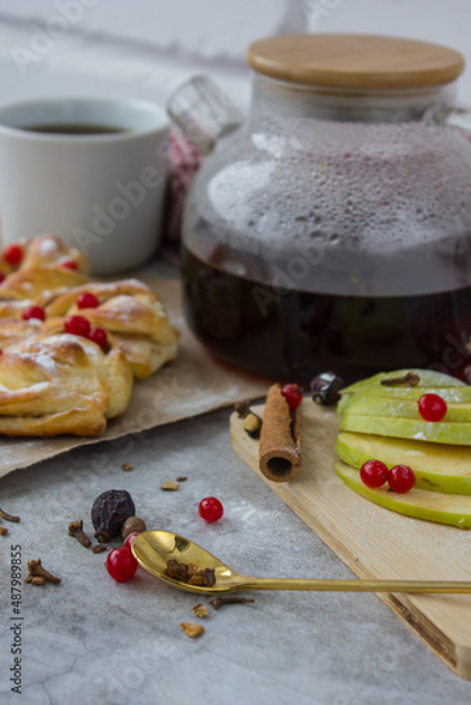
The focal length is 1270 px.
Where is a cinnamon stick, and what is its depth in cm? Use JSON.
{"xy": [279, 439], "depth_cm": 44.8}
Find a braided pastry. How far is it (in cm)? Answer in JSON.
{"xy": [126, 322], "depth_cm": 51.2}
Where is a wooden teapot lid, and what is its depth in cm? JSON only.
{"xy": [354, 59], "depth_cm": 47.8}
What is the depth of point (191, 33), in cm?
73.0
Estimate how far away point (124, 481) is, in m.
0.464
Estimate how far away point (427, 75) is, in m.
0.466
